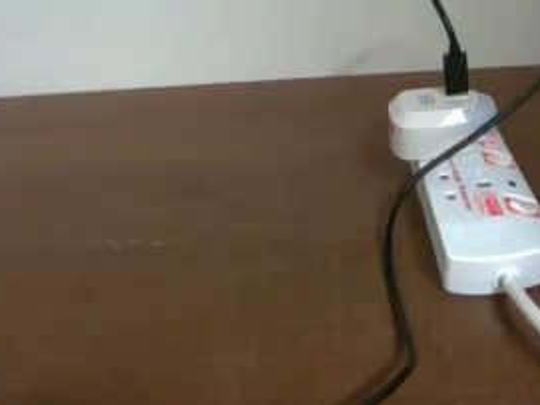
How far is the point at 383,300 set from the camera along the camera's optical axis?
0.354 meters

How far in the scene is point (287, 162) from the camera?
48.3 centimetres

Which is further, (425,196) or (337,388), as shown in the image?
(425,196)

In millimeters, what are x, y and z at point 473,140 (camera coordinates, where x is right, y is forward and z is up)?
(130, 408, 40)

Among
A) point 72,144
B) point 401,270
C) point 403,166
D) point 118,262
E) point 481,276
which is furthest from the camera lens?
point 72,144

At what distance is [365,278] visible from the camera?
36.9cm

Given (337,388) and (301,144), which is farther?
(301,144)

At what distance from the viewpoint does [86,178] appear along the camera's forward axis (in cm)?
49.2

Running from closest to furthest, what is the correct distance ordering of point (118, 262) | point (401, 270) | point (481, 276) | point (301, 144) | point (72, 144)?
point (481, 276) < point (401, 270) < point (118, 262) < point (301, 144) < point (72, 144)

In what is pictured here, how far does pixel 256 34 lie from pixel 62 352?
353mm

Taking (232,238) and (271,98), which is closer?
(232,238)

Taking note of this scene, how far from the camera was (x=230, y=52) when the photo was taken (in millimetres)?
604

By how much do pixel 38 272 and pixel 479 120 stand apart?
292mm

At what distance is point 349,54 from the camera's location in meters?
0.598

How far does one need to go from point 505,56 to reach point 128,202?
0.369 metres

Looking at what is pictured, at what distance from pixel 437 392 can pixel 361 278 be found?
85mm

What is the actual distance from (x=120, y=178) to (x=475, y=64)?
0.341 m

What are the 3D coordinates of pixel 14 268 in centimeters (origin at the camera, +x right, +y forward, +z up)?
(-15.8, 41.1, -4.0)

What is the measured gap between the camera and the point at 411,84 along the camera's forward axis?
57.8 cm

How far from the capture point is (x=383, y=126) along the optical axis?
1.698ft

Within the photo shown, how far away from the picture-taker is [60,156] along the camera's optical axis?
1.728 feet

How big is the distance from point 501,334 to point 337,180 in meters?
0.170

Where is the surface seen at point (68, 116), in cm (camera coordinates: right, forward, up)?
(-18.2, 58.9, 7.8)
